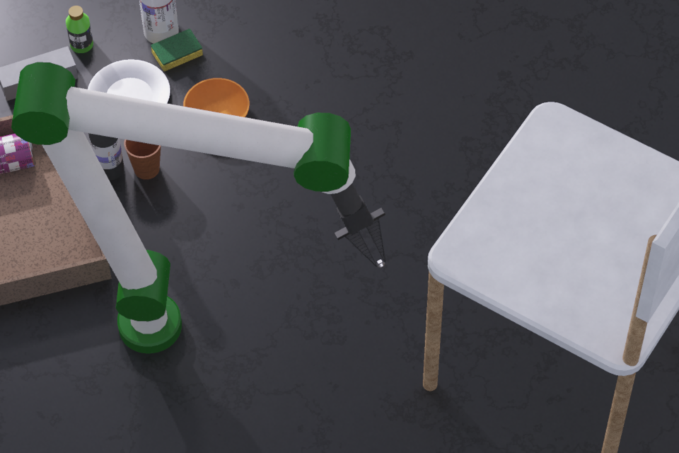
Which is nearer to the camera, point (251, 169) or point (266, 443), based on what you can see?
point (266, 443)

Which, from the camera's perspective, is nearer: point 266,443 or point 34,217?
point 266,443

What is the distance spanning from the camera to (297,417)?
3.839m

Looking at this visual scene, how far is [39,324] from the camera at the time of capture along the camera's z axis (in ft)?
12.986

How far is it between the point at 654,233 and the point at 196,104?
115.2 centimetres

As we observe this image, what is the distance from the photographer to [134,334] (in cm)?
390.3

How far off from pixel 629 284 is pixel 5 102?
1498mm

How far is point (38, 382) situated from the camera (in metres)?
3.886

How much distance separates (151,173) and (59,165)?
0.698m

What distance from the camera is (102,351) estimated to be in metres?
3.923

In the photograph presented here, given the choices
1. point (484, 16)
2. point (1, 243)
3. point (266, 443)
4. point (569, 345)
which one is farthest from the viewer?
point (484, 16)

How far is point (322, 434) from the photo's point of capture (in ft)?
12.528

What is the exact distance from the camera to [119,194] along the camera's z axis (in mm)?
4128

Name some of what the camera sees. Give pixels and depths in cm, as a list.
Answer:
- cup [143, 158]: 406.6 cm

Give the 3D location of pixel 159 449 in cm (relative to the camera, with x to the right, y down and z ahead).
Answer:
(-34.2, 42.4, 380.3)

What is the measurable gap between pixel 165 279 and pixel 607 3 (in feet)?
4.063

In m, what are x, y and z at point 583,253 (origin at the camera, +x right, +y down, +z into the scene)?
(0.425, 0.048, 3.493)

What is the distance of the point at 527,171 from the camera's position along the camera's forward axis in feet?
11.778
